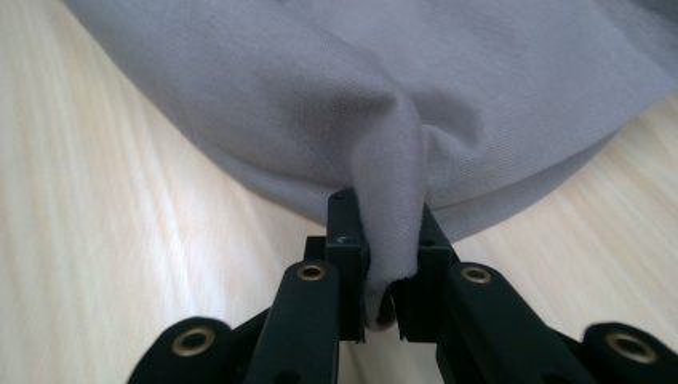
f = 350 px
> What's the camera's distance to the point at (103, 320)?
Around 9.9 cm.
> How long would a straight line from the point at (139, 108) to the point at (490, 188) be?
~12.7 cm
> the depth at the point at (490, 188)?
Close to 9.9 cm.
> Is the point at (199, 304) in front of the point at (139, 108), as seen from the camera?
yep
